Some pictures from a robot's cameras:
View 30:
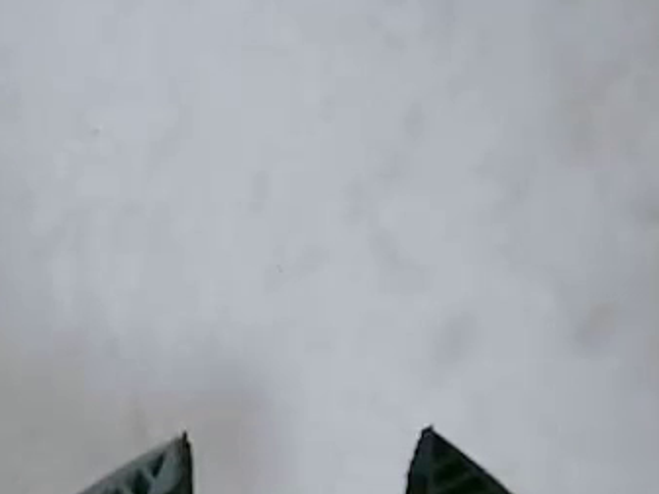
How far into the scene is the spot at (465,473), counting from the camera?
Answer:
About 119 millimeters.
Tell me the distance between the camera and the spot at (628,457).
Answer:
About 165 millimeters.
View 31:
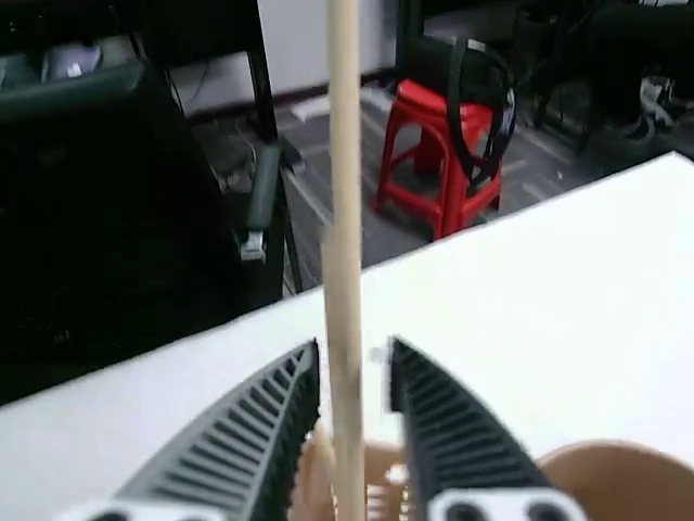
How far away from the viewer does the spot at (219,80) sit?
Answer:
About 1731 millimeters.
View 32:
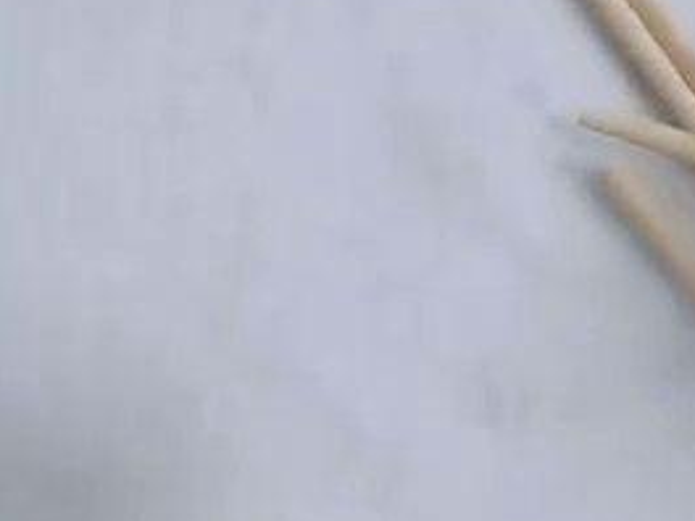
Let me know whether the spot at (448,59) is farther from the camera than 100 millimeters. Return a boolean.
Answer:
True
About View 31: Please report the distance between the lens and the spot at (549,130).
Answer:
About 1834 millimeters.
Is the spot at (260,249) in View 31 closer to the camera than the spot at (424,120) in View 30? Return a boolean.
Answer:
False
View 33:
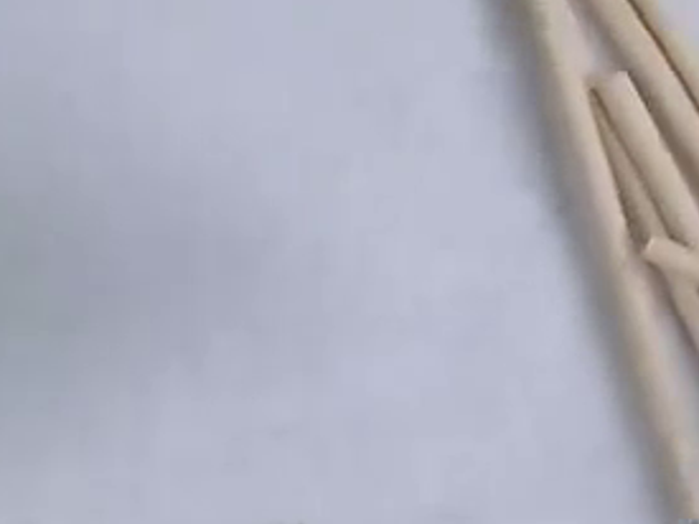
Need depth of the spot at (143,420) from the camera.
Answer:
About 211 millimeters.
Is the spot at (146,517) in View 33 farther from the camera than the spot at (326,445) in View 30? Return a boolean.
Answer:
True
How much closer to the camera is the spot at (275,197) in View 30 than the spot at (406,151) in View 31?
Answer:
1376 millimeters.
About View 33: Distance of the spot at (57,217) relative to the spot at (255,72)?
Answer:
About 45 millimeters.
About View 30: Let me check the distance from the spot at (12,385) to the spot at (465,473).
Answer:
About 103 millimeters.
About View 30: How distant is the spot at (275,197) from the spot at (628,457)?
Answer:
About 84 millimeters.
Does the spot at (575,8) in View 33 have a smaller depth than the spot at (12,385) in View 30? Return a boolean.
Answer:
False
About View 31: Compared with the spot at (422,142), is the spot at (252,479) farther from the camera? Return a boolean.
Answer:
False
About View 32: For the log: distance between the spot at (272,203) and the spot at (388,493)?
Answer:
About 62 millimeters.
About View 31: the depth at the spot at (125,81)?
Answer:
About 365 millimeters.
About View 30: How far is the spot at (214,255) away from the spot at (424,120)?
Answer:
About 52 millimeters.
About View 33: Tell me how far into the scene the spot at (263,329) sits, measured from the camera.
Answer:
About 210 millimeters.
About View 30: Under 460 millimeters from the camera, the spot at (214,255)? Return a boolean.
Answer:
True
